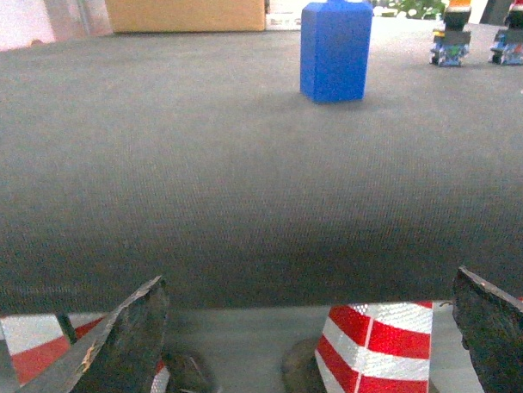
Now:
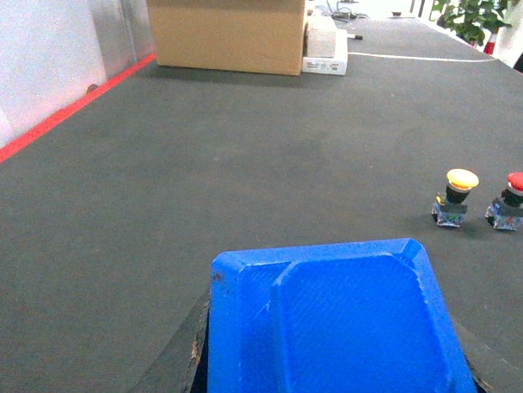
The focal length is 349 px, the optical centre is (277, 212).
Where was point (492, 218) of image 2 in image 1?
[498, 53]
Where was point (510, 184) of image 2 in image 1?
[514, 2]
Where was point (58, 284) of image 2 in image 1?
out of view
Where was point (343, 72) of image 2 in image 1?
hidden
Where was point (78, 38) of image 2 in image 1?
out of view
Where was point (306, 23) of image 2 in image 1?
out of view
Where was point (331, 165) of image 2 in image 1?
hidden
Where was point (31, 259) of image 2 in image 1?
out of view
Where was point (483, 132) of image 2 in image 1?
hidden
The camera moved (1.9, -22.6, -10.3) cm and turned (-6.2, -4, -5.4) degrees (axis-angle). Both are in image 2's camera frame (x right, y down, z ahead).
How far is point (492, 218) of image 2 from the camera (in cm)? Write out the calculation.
Same point in image 1: (498, 53)
Lens distortion: small
With the camera's turn undone = (498, 53) rotated by (6.2, 4, 5.4) degrees = (566, 21)
Shift in y = 21 - 218 = -197 px
Pixels from centre = 21 - 212 = -191 px
Depth = (focal length * move down - pixels from centre * move ahead) / shift = (349 * (-22.6) - (-191) * (-10.3)) / (-197) = (-7887.4 - 1967.3) / (-197) = -9854.7 / (-197) = 50.0 cm
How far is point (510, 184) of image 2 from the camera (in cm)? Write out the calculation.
Same point in image 1: (514, 2)
Lens distortion: small
With the camera's turn undone = (514, 2) rotated by (6.2, 4, 5.4) degrees = (595, -39)
Shift in y = -39 - 184 = -223 px
Pixels from centre = -39 - 212 = -251 px
Depth = (focal length * move down - pixels from centre * move ahead) / shift = (349 * (-22.6) - (-251) * (-10.3)) / (-223) = (-7887.4 - 2585.3) / (-223) = -10472.7 / (-223) = 47.0 cm
